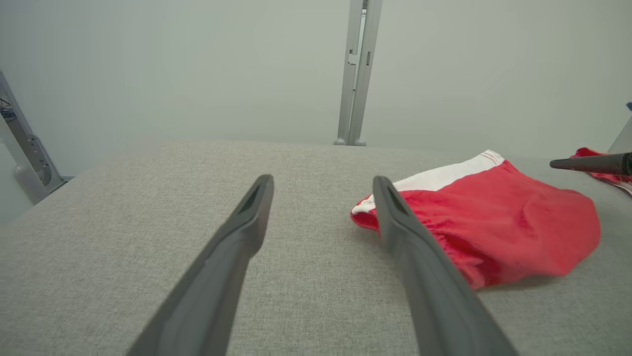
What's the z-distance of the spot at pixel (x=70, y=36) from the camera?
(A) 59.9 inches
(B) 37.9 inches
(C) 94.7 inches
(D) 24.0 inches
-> D
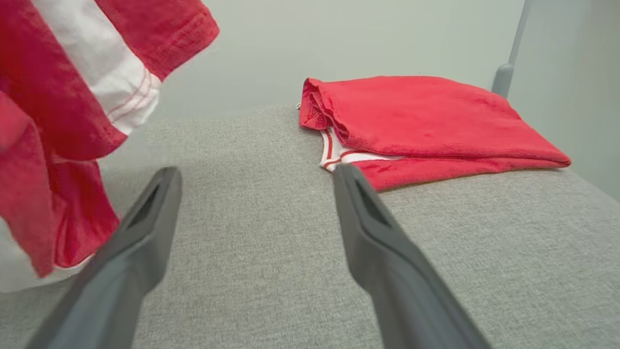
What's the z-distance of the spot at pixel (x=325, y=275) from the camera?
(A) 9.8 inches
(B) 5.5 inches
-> A
